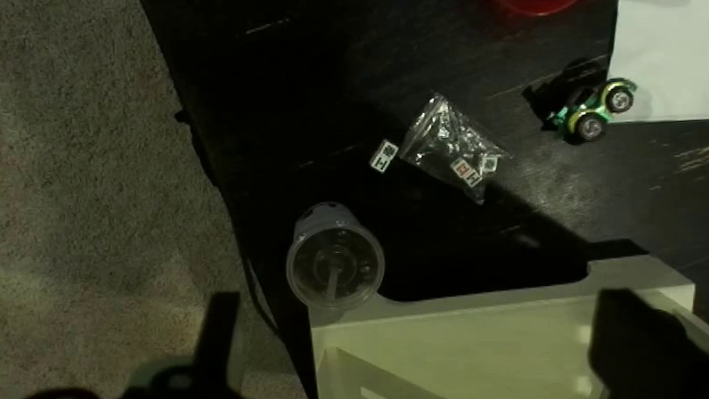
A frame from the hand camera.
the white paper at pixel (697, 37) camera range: 74.5 cm
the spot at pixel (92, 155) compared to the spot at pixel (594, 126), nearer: the spot at pixel (594, 126)
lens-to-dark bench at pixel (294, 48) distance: 69.3 cm
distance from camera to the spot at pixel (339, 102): 71.4 cm
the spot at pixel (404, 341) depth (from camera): 71.6 cm
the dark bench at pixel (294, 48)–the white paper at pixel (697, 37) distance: 43.1 cm
